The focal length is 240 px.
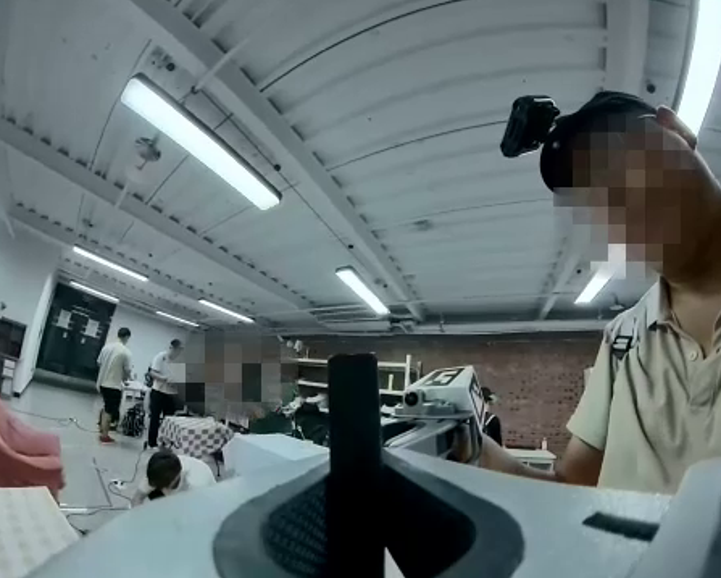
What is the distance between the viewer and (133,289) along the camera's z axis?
4.24m

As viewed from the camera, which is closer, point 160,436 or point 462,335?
point 160,436

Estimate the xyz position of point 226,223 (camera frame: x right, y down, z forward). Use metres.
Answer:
(-1.479, -0.768, 2.532)

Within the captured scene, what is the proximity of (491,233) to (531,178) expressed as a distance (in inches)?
27.99

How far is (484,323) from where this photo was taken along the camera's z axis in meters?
3.55

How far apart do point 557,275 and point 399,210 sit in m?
2.01

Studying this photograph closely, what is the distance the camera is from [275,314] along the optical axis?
478.6 cm

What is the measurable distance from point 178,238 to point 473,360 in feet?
14.96

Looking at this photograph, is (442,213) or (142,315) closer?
(442,213)

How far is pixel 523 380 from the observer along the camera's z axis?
10.504ft

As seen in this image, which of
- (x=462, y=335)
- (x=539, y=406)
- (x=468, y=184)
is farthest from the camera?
(x=462, y=335)

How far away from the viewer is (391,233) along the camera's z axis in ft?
8.10

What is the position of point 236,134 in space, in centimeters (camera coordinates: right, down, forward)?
(-87.5, -114.4, 155.0)

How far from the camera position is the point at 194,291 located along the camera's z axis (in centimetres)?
443.5

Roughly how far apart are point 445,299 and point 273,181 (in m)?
2.77

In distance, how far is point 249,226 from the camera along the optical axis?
2.58 meters

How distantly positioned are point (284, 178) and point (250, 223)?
84.4 cm

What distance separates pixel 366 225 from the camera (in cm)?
239.3

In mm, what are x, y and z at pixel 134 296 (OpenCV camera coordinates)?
(-4935, -35, 4215)

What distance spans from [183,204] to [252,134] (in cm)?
129.1

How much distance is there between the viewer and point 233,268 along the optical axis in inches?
125.24

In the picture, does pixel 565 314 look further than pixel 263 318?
No

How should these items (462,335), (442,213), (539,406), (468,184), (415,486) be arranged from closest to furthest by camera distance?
1. (415,486)
2. (468,184)
3. (442,213)
4. (539,406)
5. (462,335)
